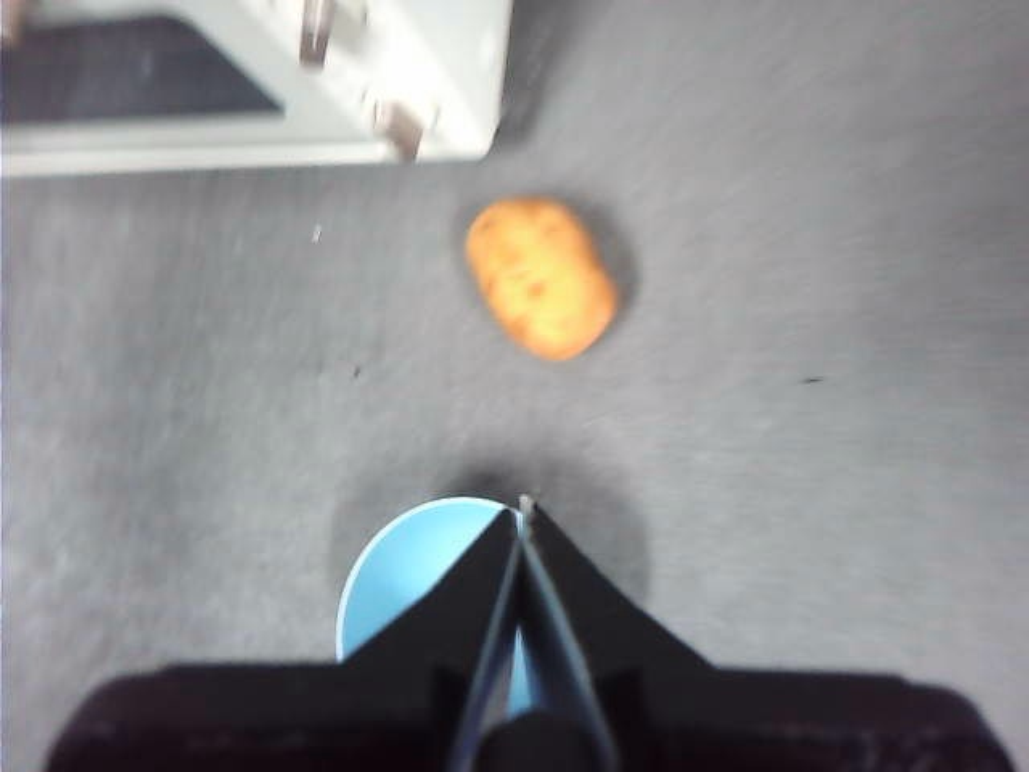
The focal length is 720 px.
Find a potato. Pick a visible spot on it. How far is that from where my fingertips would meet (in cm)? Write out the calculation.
Where the fingertips would meet: at (526, 523), depth ≈ 13.4 cm
Potato: at (544, 275), depth ≈ 34.5 cm
Ahead = object depth - fingertip depth = 34.5 - 13.4 = 21.1 cm
Right of the fingertips ≈ 0.8 cm
Down from the fingertips ≈ -7.7 cm
Straight-line distance = √(ahead² + right² + down²) = √(21.1² + 0.8² + (-7.7)²) = 22.5 cm
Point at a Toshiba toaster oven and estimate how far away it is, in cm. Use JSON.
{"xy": [320, 98], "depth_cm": 36.1}
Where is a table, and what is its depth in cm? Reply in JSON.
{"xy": [836, 483], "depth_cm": 34.4}
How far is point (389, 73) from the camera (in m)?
0.329
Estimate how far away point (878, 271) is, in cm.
35.7
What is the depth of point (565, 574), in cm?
10.1
